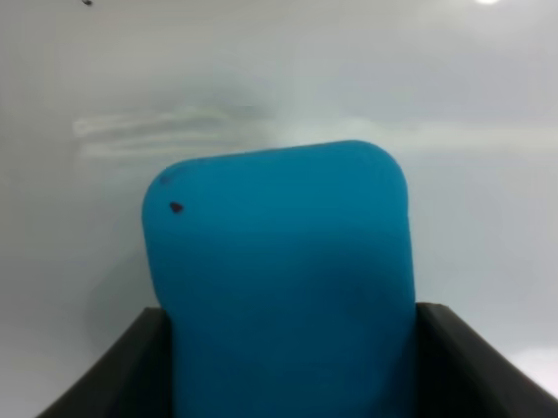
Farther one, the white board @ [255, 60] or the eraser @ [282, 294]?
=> white board
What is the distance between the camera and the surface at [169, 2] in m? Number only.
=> 0.168
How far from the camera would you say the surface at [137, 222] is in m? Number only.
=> 0.165
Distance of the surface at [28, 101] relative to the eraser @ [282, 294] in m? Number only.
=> 0.100
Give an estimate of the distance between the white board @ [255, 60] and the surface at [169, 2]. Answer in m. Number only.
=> 0.029
